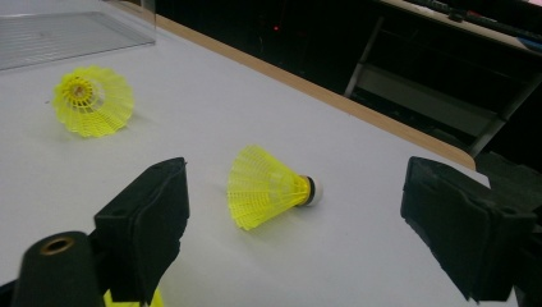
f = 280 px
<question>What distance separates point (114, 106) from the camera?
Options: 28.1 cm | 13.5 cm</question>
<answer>28.1 cm</answer>
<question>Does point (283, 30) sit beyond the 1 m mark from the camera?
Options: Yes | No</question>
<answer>Yes</answer>
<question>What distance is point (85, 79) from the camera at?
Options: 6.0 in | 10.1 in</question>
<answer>10.1 in</answer>
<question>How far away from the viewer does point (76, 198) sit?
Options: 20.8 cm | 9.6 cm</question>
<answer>20.8 cm</answer>
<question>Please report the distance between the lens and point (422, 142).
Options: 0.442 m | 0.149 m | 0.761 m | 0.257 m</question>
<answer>0.442 m</answer>
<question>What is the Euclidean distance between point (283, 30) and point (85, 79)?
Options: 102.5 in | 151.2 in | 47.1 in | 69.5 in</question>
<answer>69.5 in</answer>
